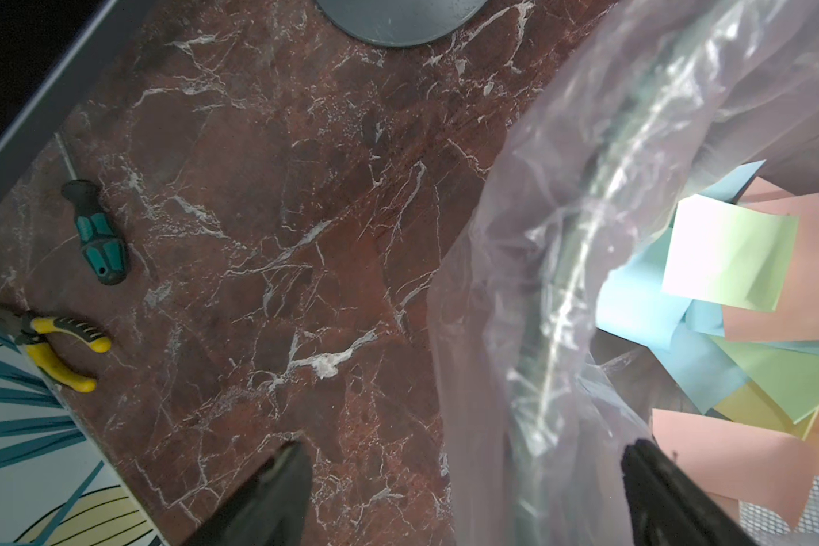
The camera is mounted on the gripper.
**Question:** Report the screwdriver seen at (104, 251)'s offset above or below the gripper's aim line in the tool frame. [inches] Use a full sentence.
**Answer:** The gripper's vertical error to the screwdriver seen at (104, 251), expressed in its own frame, is 3.3 inches down.

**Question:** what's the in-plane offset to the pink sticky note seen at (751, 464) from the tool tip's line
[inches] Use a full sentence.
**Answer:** The end effector points straight at the pink sticky note seen at (751, 464) after shifting 6.0 inches to the right and 4.1 inches down.

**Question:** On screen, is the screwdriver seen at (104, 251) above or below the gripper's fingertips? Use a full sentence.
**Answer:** In the picture, the screwdriver seen at (104, 251) is above the gripper's fingertips.

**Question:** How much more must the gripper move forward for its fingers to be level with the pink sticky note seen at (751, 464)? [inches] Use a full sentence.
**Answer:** The gripper's remaining advance to be level with the pink sticky note seen at (751, 464) is 2.7 inches.

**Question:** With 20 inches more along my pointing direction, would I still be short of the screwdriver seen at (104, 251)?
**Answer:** No.

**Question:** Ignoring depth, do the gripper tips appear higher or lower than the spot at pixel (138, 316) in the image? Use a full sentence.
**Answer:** In the image, the gripper tips appear lower than the spot at pixel (138, 316).

